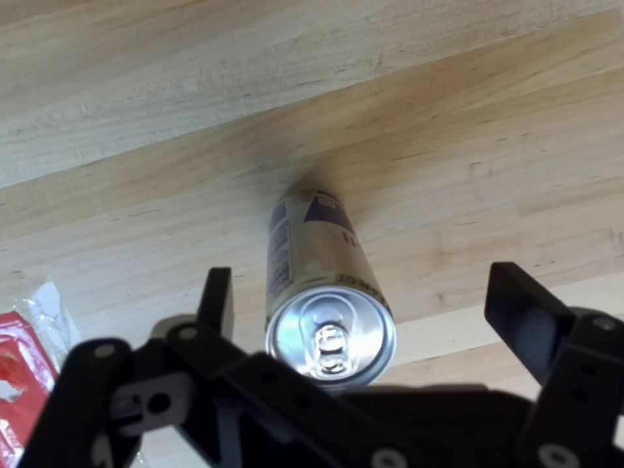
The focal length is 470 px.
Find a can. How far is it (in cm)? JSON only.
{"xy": [331, 327], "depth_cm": 18.6}
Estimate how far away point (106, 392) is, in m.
0.093
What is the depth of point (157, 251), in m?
0.320
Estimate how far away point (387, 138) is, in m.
0.293
